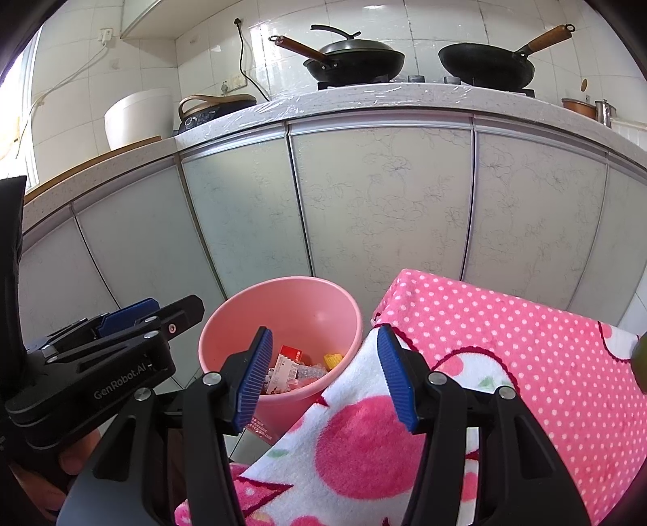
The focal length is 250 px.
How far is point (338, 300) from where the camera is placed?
0.36m

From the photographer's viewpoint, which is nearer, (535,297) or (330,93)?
(330,93)

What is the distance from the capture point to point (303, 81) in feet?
2.84

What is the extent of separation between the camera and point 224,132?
20.16 inches

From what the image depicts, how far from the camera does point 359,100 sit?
0.39 m

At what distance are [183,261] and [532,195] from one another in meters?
0.94

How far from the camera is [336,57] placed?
49.3 cm

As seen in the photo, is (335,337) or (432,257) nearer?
(335,337)

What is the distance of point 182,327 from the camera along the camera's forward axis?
122mm

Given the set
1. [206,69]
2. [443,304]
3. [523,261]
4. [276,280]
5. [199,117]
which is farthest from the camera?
[206,69]

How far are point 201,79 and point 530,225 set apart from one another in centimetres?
155.2

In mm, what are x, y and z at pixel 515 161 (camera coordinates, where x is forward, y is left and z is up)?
(357, -385, 211)

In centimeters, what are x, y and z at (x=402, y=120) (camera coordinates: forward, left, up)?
(40.5, -15.0, 28.3)

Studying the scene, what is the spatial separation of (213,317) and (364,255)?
384 mm

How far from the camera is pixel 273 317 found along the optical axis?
42.2 centimetres

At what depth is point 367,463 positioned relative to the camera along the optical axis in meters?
0.16

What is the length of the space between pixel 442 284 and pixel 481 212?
0.25m

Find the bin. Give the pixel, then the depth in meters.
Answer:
(283,308), 0.420 meters
